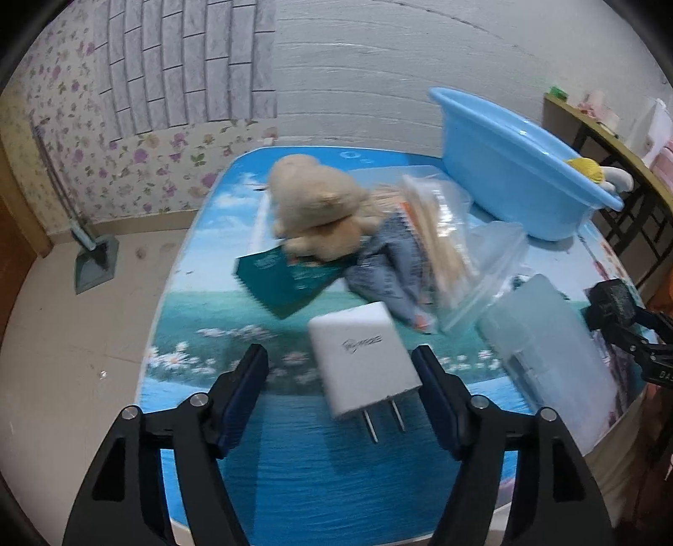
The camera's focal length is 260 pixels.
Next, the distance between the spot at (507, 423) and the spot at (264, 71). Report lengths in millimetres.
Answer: 815
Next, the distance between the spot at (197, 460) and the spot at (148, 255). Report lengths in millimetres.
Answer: 1104
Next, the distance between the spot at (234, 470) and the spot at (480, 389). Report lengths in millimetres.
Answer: 131
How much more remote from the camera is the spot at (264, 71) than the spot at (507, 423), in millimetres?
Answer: 454
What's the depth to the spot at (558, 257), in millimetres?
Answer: 199
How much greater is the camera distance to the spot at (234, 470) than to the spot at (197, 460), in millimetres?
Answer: 39
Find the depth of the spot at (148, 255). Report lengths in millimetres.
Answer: 849
